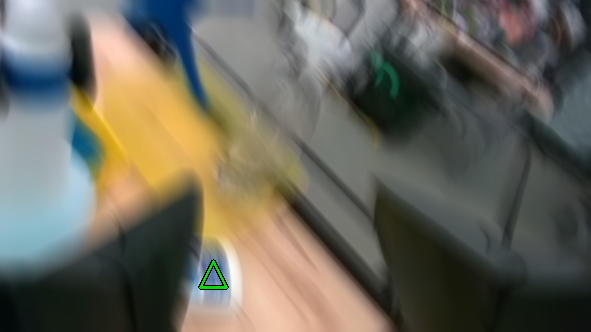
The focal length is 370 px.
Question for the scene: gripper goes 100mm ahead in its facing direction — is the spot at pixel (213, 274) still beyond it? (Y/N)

Y

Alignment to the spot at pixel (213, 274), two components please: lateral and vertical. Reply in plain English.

The end effector points straight at the spot at pixel (213, 274) after shifting 52mm to the left and 217mm down.

